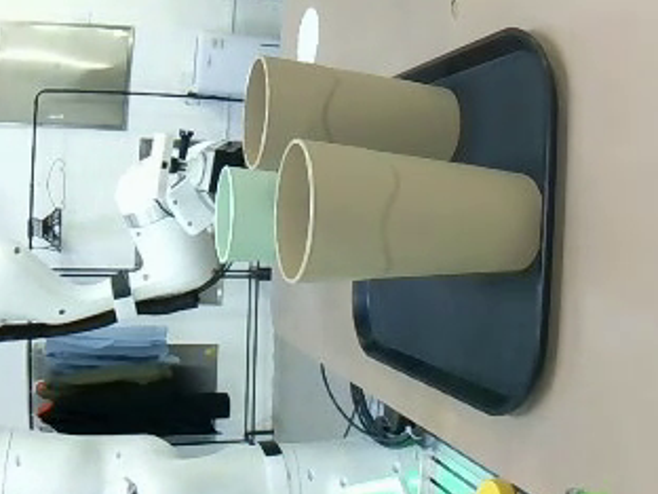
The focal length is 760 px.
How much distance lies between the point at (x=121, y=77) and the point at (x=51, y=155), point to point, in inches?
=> Roughly 23.8 inches
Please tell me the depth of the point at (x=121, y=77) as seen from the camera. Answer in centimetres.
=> Roughly 431.1 centimetres
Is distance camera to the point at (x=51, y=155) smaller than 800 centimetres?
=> Yes
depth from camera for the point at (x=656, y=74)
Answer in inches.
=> Roughly 14.9 inches
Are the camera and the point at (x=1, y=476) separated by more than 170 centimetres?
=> No
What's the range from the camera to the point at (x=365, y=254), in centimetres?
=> Roughly 43.9 centimetres
